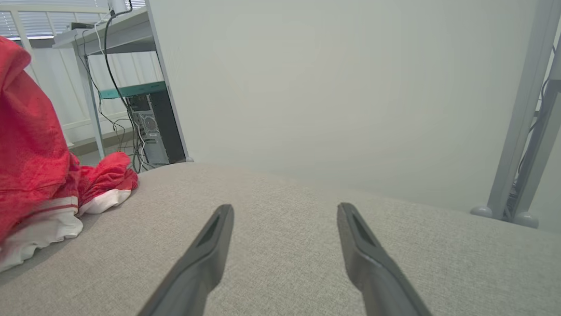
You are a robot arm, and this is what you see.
> What's the camera depth reading for pixel (423, 271), in centimeters? Return JSON.
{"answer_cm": 20}
> How far away does the garment at (7, 163) sit from the point where this was shot, in centimeters? Return JSON.
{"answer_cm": 26}
> what is distance of the metal post at (523, 111) to the camera
Measure in centimeters. Return JSON.
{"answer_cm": 42}
